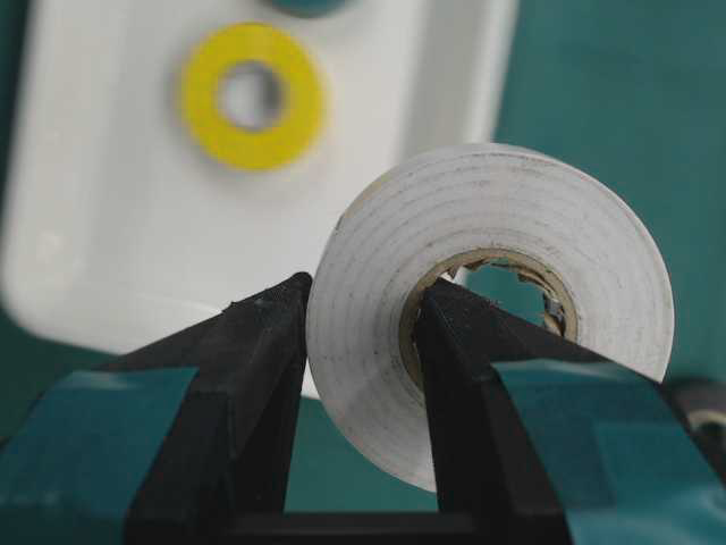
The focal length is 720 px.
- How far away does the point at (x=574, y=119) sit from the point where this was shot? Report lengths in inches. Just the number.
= 15.3
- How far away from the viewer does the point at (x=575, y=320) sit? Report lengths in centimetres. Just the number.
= 14.3
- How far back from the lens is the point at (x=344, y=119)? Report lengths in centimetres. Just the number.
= 39.2
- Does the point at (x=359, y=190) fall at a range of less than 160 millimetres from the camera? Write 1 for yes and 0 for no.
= 0
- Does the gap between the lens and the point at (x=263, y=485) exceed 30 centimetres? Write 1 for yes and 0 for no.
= 0
